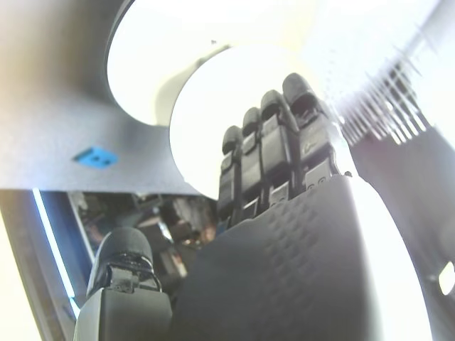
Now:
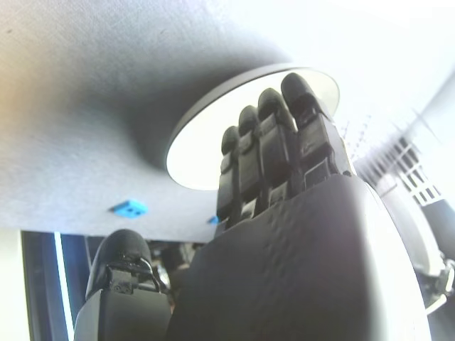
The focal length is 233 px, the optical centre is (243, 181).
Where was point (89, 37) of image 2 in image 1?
out of view
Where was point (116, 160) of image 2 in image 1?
[56, 95]
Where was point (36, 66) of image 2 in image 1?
out of view
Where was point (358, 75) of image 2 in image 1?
out of view
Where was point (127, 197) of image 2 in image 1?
[90, 145]
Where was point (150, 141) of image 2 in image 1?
[92, 67]
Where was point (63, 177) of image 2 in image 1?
out of view
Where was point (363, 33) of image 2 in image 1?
out of view
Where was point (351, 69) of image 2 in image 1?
out of view
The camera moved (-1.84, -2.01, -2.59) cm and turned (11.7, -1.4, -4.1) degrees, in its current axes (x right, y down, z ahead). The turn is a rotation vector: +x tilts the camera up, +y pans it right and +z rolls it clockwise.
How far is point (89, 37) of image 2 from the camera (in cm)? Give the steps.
Match in image 1: out of view, so can't triangulate
Depth by eye ≈ 13.3 cm
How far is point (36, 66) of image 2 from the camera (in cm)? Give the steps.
Match in image 1: out of view, so can't triangulate
Depth by eye ≈ 13.4 cm
